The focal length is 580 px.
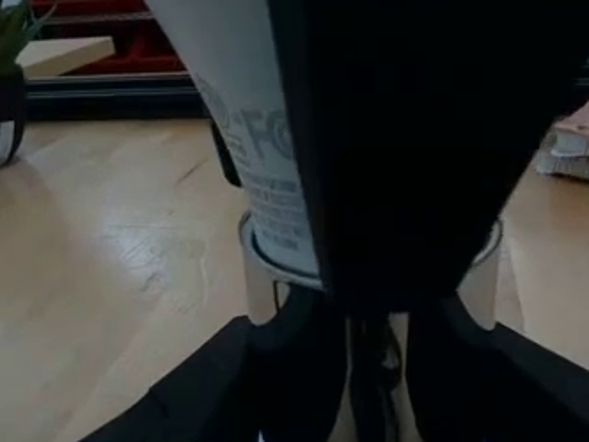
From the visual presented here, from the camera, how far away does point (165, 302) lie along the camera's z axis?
0.21 meters

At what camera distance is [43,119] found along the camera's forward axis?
47.2 cm

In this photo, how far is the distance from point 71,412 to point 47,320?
0.178 ft

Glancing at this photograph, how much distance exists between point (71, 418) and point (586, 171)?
24.5 centimetres

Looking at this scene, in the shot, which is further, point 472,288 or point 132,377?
point 132,377

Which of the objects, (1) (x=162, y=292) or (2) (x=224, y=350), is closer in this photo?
(2) (x=224, y=350)

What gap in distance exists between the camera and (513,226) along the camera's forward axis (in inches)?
9.82

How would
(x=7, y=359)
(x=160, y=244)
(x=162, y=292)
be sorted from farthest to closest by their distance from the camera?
1. (x=160, y=244)
2. (x=162, y=292)
3. (x=7, y=359)

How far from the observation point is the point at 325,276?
0.07 meters

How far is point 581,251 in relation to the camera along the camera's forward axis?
0.744 feet

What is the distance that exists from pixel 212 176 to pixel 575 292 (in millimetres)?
200

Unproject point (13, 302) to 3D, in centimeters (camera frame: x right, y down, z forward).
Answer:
(-10.9, 3.2, 22.4)

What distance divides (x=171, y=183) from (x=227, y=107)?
10.37 inches

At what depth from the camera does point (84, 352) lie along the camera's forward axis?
191 millimetres

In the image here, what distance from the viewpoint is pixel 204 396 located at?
0.241 ft

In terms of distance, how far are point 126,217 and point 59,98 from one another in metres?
0.23

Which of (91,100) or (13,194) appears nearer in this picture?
(13,194)

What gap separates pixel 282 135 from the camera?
0.06m

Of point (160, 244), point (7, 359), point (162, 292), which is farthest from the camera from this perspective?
point (160, 244)

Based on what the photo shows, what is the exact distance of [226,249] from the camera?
247 mm

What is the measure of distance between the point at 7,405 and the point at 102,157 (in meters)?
0.23

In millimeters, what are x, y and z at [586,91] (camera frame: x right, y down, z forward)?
(191, -85, 371)

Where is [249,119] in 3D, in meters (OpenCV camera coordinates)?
(-0.005, -0.011, 0.064)
